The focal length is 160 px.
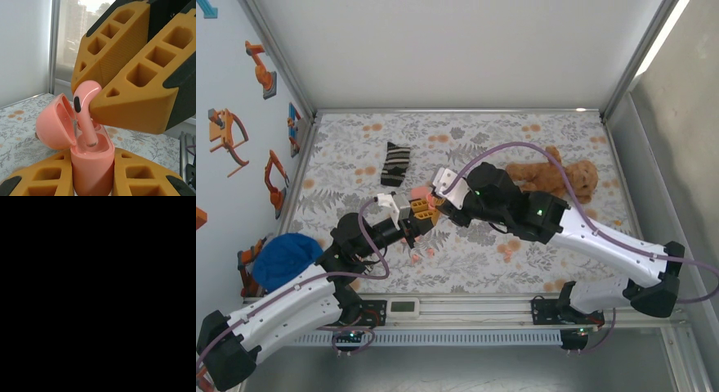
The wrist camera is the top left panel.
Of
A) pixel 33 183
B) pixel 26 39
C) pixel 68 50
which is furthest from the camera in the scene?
pixel 68 50

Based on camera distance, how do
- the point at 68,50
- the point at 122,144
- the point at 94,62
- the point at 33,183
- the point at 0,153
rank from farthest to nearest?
the point at 68,50
the point at 122,144
the point at 0,153
the point at 94,62
the point at 33,183

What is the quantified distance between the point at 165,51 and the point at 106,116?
39 mm

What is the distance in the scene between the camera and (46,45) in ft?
2.856

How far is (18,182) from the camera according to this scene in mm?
61

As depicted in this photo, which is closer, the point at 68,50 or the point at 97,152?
the point at 97,152

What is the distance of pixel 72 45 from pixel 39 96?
0.340 meters

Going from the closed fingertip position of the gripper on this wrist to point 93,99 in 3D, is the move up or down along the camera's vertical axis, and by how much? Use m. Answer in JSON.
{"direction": "up", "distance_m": 0.034}

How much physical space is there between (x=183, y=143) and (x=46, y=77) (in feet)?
2.547

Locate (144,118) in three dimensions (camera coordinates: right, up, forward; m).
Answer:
(0.021, -0.010, 0.075)

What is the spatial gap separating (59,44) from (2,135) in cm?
59.6

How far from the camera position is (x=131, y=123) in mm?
80

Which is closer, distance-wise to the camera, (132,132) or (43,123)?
(43,123)

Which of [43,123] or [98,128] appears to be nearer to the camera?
[43,123]

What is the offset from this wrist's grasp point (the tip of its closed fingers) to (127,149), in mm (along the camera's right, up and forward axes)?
(104, -142, 462)

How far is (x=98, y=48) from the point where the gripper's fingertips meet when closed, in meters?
0.066

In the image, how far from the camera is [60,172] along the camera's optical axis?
0.230ft

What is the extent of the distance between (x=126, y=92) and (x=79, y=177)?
0.144 ft

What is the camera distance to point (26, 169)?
7.0 cm

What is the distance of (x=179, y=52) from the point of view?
68mm

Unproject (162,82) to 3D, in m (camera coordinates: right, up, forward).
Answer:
(0.026, 0.006, 0.065)

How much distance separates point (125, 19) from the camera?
98mm

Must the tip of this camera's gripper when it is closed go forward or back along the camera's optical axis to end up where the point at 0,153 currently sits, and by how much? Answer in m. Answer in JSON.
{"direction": "forward", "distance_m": 0.347}

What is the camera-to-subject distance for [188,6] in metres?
0.076

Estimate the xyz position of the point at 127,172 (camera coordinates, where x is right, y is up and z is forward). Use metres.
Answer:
(0.013, -0.033, 0.071)

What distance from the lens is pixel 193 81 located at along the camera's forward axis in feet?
0.216

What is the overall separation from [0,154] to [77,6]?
0.747m
